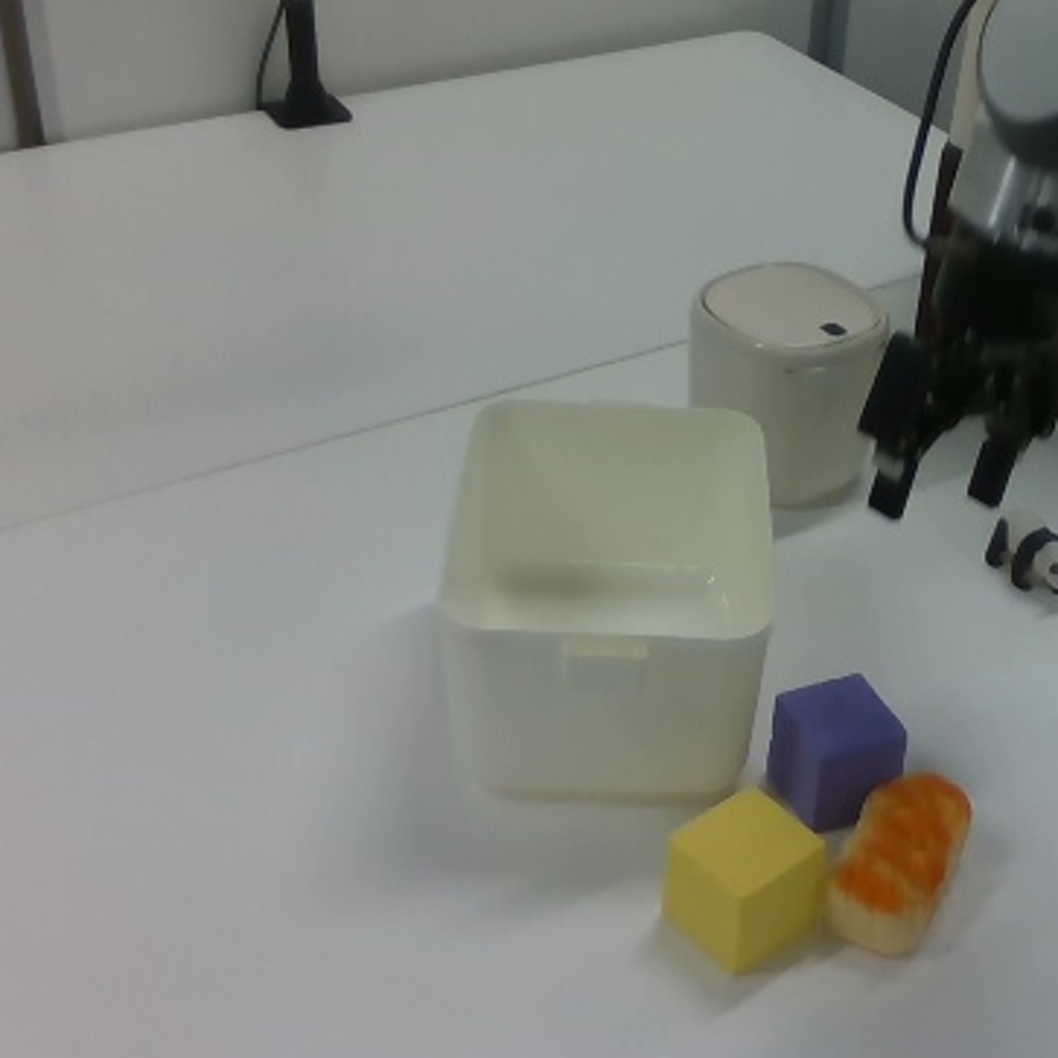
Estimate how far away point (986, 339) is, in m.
0.961
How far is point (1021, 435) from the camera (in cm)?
102.3
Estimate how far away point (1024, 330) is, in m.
0.943
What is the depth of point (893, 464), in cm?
96.2
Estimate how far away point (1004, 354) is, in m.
0.979
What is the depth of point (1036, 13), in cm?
77.8
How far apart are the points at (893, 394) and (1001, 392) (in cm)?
8.3
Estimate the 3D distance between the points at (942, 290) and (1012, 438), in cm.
11.5
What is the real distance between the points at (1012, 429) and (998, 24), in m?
0.288
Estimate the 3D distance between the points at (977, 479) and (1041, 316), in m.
0.137
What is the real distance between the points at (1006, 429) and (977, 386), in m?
0.079
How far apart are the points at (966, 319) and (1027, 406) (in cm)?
8.5
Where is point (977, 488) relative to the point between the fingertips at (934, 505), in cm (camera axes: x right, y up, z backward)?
2.8, 1.0, -3.3
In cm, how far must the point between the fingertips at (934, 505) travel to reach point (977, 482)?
4.5
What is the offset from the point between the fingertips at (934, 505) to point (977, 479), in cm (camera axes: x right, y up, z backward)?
2.8, 1.5, -3.2
